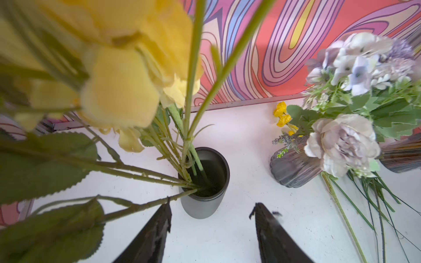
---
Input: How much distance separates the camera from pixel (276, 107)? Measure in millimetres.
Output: 550mm
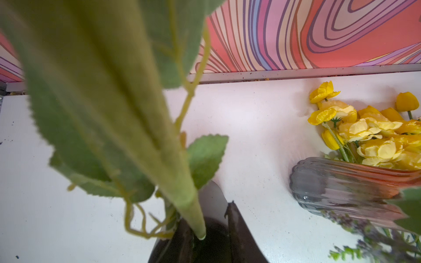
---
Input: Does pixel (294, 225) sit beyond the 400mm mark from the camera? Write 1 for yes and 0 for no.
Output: 0
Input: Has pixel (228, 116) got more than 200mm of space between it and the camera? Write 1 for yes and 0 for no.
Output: 1
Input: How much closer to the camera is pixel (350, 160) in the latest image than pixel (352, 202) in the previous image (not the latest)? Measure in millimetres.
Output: 89mm
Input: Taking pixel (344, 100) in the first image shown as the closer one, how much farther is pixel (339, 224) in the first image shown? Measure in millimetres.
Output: 212mm
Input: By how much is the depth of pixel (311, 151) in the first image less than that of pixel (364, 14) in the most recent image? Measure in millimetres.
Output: 94mm
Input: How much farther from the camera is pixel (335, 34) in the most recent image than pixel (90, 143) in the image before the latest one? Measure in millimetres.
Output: 215mm
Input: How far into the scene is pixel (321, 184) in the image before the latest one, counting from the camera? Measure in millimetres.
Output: 429mm
